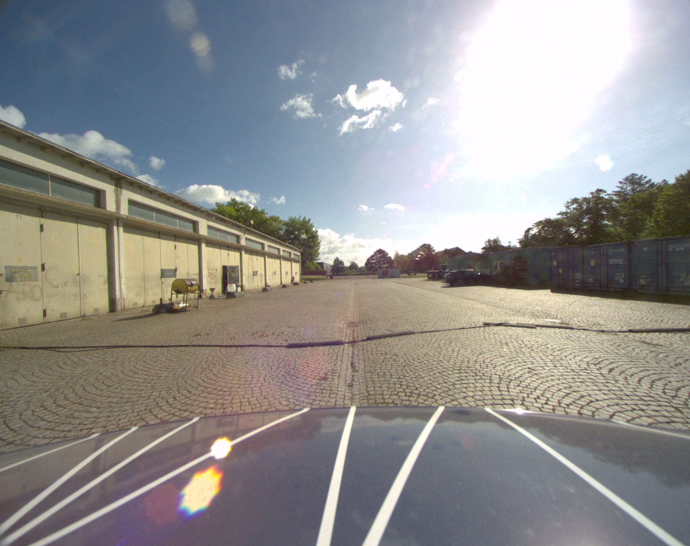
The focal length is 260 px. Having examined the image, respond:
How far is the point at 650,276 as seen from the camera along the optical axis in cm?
1142

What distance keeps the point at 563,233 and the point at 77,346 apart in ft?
180

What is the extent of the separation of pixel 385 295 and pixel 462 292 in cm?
552

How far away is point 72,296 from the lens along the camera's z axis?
367 inches

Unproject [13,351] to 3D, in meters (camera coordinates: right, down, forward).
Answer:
(-7.22, 1.71, 5.94)

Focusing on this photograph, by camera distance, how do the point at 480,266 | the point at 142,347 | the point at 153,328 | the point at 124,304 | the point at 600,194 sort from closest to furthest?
1. the point at 142,347
2. the point at 153,328
3. the point at 124,304
4. the point at 480,266
5. the point at 600,194

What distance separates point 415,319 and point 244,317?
6.30 metres

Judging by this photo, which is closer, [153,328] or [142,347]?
[142,347]

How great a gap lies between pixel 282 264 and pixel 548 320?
101ft

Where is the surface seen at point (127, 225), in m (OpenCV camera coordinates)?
(-9.25, -1.99, 11.50)

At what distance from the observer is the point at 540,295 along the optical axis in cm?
1401

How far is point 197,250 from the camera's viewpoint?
1648cm

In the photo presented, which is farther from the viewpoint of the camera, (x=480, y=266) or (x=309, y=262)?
(x=309, y=262)

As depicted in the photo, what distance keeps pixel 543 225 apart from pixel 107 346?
56.3 meters

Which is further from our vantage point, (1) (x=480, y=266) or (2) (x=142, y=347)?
(1) (x=480, y=266)

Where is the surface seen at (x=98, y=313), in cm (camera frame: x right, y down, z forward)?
(-932, 156, 1022)

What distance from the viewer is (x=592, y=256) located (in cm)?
1421

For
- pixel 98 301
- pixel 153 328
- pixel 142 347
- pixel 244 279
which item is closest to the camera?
pixel 142 347

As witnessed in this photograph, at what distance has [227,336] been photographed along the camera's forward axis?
23.4 feet

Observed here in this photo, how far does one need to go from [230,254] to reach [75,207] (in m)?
11.8

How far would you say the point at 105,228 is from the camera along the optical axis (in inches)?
420

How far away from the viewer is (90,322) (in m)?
9.58

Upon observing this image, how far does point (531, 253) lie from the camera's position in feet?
64.6
